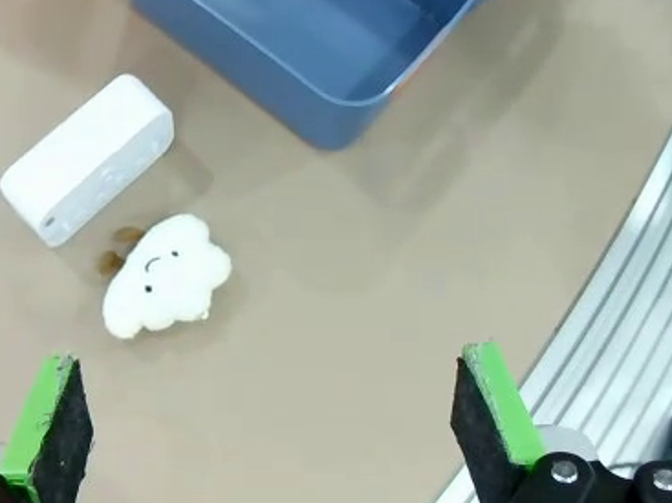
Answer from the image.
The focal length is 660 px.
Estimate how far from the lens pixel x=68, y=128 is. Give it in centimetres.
I'd say 44.9 centimetres.
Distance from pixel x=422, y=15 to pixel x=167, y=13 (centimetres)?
I'd say 24.1 centimetres.
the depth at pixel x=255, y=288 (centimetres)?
Depth: 51.3 centimetres.
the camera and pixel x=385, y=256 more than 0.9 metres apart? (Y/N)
N
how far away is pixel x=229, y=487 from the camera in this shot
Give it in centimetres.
46.7 centimetres, roughly.
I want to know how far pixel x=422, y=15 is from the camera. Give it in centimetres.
Somewhere near 60.3 centimetres.
